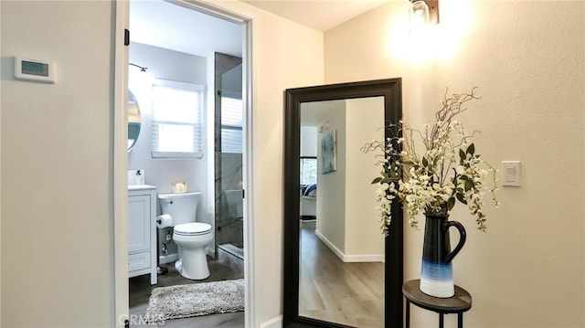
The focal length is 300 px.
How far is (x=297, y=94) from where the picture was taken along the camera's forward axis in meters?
2.17

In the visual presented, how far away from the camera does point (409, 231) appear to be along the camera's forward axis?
6.17 feet

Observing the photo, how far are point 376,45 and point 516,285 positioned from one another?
1.61 metres

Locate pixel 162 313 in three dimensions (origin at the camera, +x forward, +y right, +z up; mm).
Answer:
(2258, -994, -1144)

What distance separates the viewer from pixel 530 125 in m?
1.33

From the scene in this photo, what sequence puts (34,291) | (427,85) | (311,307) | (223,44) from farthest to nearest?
(223,44), (311,307), (427,85), (34,291)

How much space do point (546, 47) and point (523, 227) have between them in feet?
2.62

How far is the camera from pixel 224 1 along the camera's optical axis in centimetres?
186

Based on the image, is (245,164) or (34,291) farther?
(245,164)

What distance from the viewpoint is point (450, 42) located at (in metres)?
1.67

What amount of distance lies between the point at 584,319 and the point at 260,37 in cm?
221

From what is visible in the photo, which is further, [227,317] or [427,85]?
[227,317]

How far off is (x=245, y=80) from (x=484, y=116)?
4.72 feet

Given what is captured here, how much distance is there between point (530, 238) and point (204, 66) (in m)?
3.59

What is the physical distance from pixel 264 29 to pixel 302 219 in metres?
1.37

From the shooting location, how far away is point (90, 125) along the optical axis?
143 centimetres

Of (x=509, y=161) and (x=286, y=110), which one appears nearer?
(x=509, y=161)

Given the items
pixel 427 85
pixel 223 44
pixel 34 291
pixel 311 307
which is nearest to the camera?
pixel 34 291

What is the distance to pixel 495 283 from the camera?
145 cm

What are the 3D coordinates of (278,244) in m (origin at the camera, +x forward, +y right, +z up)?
(2.14, -0.10, -0.58)

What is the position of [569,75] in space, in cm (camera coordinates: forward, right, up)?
(122, 114, 36)

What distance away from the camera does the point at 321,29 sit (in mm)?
2352

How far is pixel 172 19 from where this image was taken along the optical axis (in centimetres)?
266
